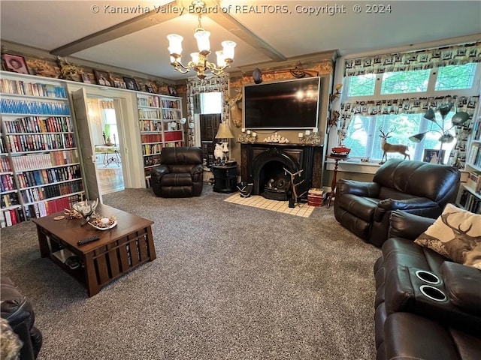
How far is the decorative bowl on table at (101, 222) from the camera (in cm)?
214.3
